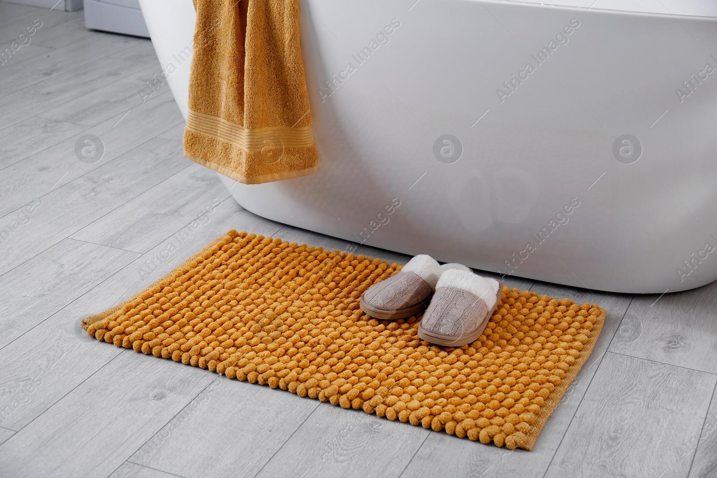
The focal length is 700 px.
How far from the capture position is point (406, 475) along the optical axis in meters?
1.02

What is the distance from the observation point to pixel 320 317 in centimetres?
138

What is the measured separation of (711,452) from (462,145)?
2.22 feet

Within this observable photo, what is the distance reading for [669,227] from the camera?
53.4 inches

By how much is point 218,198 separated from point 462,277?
0.78 m

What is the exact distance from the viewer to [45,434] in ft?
3.58

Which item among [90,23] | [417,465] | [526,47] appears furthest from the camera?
[90,23]

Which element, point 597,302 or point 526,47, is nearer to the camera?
point 526,47

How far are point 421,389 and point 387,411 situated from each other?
0.27 ft

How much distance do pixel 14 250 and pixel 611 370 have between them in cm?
130

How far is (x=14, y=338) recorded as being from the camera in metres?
1.31

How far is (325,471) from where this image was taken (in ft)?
3.37

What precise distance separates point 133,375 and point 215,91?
0.61m

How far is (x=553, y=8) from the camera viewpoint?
1.18 m

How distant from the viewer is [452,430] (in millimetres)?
1095

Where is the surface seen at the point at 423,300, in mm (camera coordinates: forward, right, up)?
(1405, 131, -124)

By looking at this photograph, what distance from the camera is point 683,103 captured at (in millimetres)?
1209

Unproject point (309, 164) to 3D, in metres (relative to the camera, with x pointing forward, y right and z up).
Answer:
(1.50, -0.11, 0.16)

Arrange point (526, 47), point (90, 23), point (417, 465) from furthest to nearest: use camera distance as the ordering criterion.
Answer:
point (90, 23) → point (526, 47) → point (417, 465)

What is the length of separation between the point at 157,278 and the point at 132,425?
18.2 inches

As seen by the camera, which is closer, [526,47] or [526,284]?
[526,47]

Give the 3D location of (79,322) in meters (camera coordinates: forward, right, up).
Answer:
(1.37, -0.54, -0.16)
